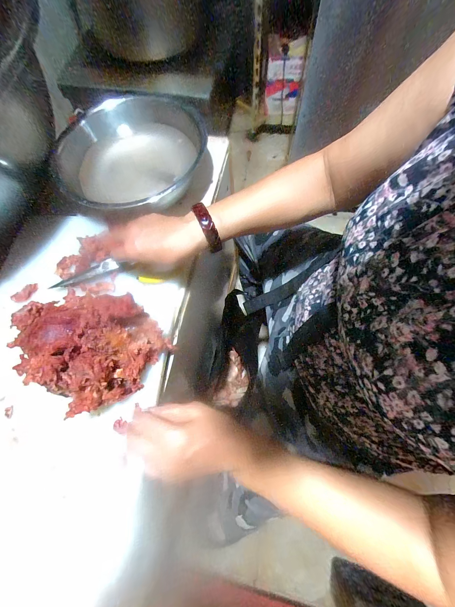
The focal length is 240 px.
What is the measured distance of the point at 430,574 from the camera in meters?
0.20

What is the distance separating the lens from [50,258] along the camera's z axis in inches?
17.15

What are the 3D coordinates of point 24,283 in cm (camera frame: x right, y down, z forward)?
(-35.3, -3.4, 41.9)

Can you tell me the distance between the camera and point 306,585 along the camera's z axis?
81.3 cm

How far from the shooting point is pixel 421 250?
0.17m

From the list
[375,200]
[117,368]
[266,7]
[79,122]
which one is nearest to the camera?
[375,200]

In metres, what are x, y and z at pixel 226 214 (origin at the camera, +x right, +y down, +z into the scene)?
(-0.001, -0.117, 0.317)

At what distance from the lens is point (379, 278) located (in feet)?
0.64

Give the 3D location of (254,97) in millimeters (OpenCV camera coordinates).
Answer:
(140, -1055, 1240)

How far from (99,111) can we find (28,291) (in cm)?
35.9

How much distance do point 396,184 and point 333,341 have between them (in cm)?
18.9

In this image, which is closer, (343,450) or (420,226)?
(420,226)

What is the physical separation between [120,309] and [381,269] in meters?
0.30

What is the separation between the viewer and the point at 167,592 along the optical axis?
67.2 cm

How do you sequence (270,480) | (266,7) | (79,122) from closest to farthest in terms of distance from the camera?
(270,480) → (79,122) → (266,7)

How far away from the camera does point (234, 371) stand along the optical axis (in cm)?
94.5

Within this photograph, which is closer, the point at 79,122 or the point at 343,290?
the point at 343,290

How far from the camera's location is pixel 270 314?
20.83 inches

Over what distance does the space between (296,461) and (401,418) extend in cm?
12.7

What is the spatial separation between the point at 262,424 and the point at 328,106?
108.9cm

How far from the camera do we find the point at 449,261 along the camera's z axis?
0.510ft

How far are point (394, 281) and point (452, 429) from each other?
0.10 m

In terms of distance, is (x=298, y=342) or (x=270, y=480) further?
(x=298, y=342)
